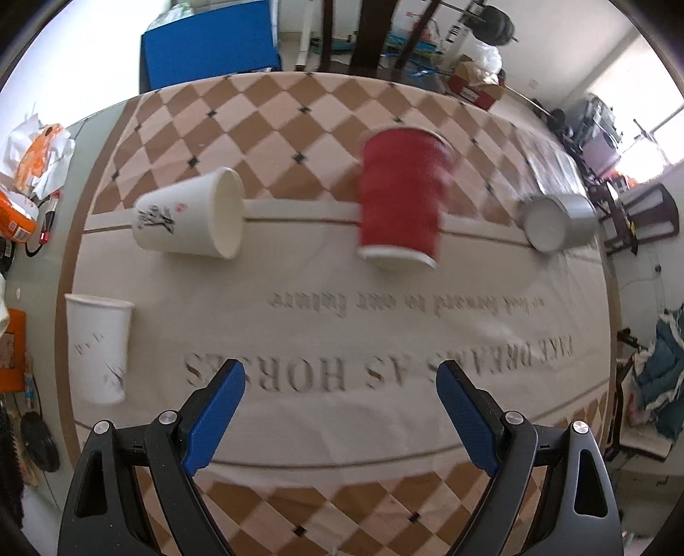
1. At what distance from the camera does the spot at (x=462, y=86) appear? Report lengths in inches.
It's 51.2 in away.
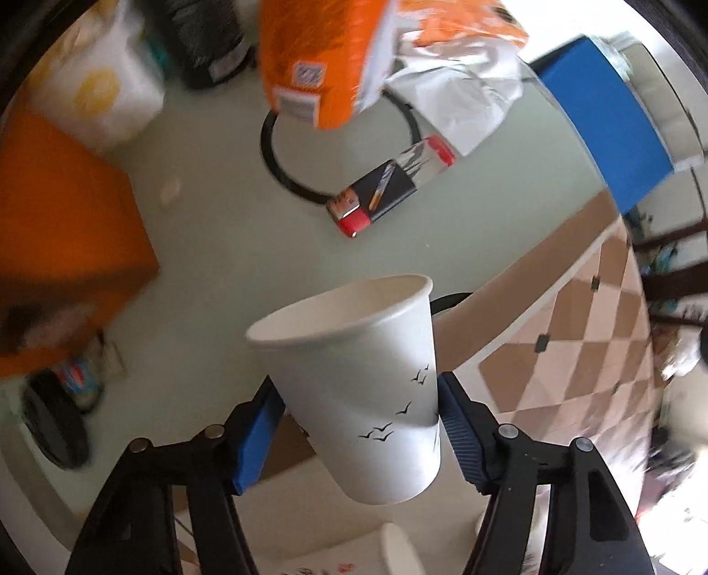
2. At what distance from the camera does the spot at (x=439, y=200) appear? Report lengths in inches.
It's 6.3 in away.
